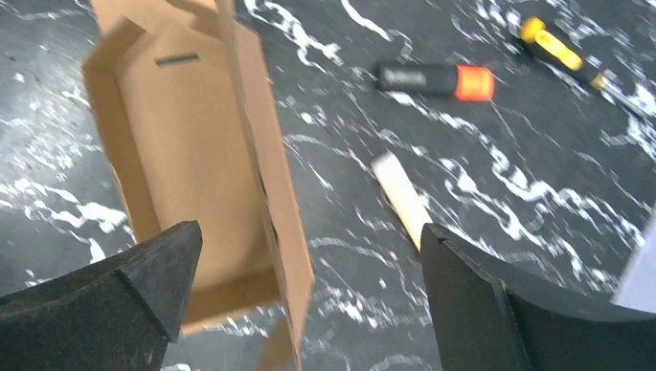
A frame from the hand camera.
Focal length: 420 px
Comparing the tray at (181,149) and the spot at pixel (357,228), the smaller distance from the camera belongs to the tray at (181,149).
Relative to the camera, the spot at pixel (136,309) sits at a depth of 99 millimetres.
Depth-wise, of the spot at pixel (615,153) and the spot at pixel (418,7), the nearer is the spot at pixel (418,7).
The z-distance from the camera to the spot at pixel (396,312) is 385 millimetres.
The spot at pixel (621,95) sits 437 millimetres from the camera.
